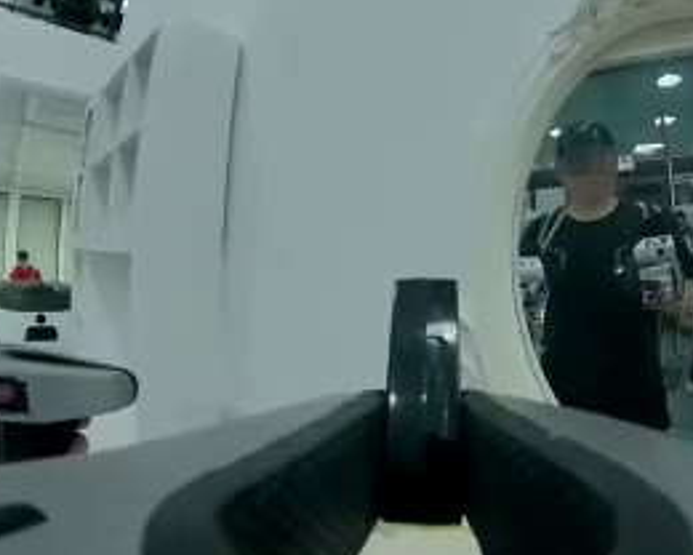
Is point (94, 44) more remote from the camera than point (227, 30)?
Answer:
Yes
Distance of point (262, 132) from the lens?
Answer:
Roughly 39.0 inches
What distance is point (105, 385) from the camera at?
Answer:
Roughly 9.7 inches
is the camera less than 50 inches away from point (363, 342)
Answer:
Yes
